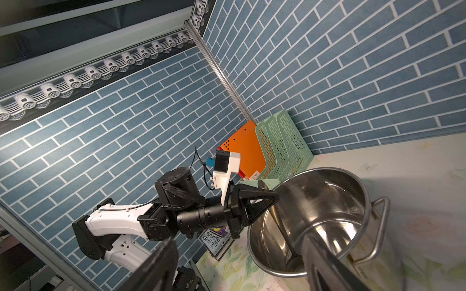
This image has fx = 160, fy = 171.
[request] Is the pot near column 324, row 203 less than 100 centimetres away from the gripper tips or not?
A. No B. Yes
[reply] B.
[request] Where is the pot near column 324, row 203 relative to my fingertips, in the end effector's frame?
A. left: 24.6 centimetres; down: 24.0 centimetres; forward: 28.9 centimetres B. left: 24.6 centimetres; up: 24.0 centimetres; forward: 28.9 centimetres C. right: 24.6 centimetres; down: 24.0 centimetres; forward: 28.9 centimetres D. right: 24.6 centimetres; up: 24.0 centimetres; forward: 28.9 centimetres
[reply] C.
